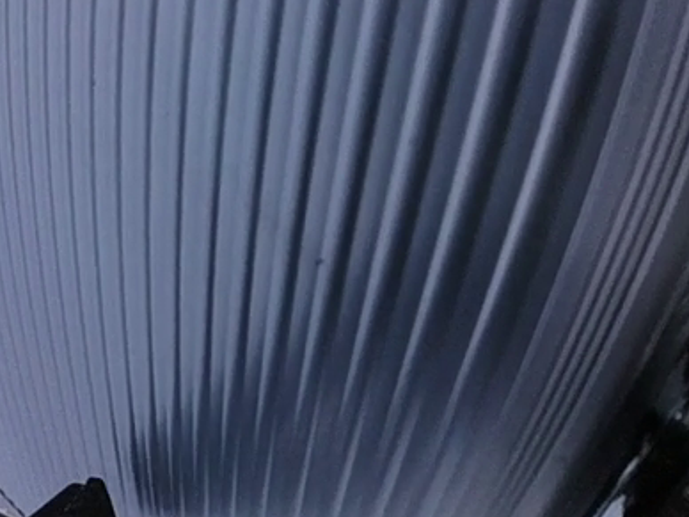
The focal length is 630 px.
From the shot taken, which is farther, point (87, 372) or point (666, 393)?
point (87, 372)

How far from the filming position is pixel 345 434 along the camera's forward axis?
6.5 cm

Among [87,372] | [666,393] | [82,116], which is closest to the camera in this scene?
[666,393]

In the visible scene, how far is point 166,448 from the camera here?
87 mm

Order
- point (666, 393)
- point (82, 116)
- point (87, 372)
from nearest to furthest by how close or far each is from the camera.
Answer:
point (666, 393) → point (82, 116) → point (87, 372)

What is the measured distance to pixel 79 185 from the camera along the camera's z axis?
0.241 ft

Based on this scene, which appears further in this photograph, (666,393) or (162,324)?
(162,324)

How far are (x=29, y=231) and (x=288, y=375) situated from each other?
4.8cm

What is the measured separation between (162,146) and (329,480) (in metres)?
0.041

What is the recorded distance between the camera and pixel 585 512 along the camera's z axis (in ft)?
0.184

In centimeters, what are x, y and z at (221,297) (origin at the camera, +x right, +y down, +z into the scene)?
(-1.3, 0.4, 6.7)

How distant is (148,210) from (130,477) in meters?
0.055

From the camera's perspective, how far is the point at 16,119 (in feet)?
0.253

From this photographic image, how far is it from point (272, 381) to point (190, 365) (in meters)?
0.013

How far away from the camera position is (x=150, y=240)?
0.230 ft

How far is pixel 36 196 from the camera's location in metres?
0.081

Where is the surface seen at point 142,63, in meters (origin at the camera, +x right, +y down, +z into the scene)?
(-0.021, -0.020, 0.059)

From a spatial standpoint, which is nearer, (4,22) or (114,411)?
(4,22)

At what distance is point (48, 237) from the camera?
0.083 meters

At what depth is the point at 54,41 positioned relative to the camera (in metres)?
0.066

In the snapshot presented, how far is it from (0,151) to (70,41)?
28 millimetres

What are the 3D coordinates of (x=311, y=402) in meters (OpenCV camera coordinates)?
(-0.004, 0.015, 0.066)
